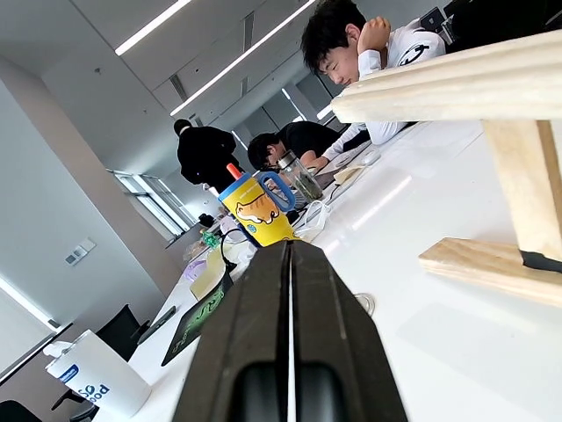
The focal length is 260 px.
point 87,352 observed depth = 46.9 cm
point 450,366 ↔ point 87,352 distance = 55.8 cm
proximity winner point 156,379 vs point 450,366 = point 450,366
closer to viewer point 537,257 vs point 360,281 = point 537,257
